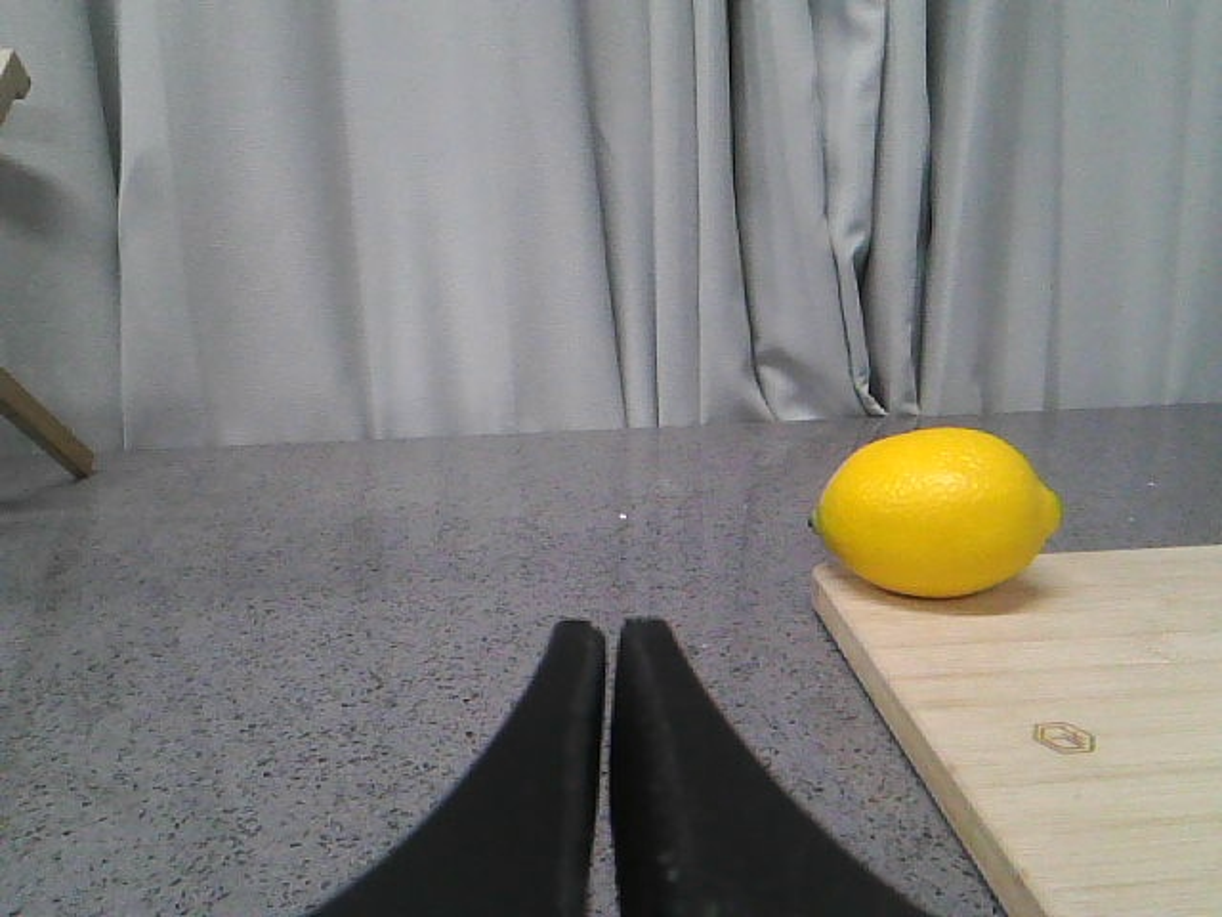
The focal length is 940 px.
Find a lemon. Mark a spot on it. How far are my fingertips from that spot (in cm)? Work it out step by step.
Where the fingertips would meet: at (609, 687), depth ≈ 11.6 cm
Lemon: at (938, 511), depth ≈ 35.0 cm
Forward = object depth - fingertip depth = 35.0 - 11.6 = 23.4 cm
Right of the fingertips ≈ 12.1 cm
Down from the fingertips ≈ 0.1 cm
Total distance = sqrt(forward^2 + right^2 + down^2) = sqrt(23.4^2 + 12.1^2 + 0.1^2) = 26.3 cm
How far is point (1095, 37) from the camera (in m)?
0.735
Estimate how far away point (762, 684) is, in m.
0.354
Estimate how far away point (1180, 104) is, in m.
0.716
